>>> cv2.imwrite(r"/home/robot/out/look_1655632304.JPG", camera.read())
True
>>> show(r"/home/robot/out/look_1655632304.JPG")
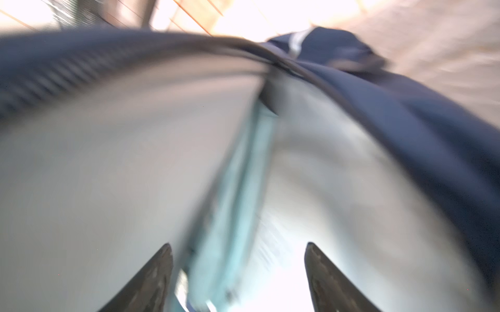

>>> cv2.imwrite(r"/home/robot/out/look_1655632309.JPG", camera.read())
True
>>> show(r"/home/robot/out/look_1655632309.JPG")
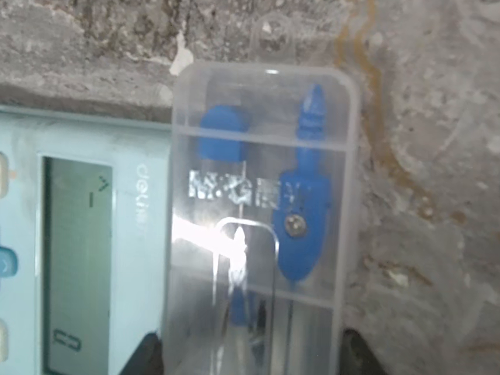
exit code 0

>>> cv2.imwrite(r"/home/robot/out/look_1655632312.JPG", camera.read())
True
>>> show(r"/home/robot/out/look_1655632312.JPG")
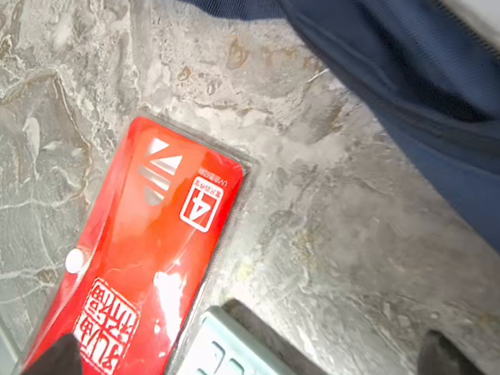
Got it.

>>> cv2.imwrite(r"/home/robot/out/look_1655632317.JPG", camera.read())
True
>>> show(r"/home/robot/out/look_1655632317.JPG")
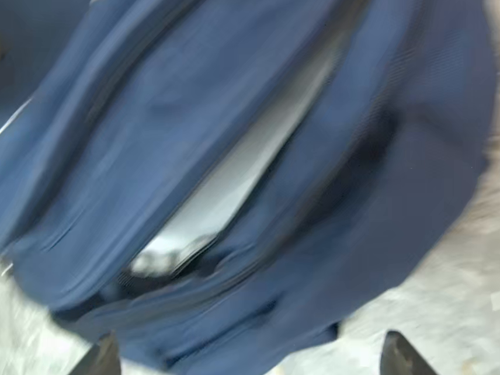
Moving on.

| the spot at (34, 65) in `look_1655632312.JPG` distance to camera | 0.271 m |
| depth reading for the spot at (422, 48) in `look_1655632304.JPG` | 0.192 m |
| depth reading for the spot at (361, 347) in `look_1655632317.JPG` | 0.201 m |
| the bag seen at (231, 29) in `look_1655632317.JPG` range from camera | 0.134 m |
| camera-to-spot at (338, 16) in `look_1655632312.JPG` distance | 0.139 m |
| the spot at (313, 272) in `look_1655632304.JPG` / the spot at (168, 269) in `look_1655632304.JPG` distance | 0.071 m |
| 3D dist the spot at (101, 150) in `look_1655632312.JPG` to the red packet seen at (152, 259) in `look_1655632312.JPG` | 0.076 m |
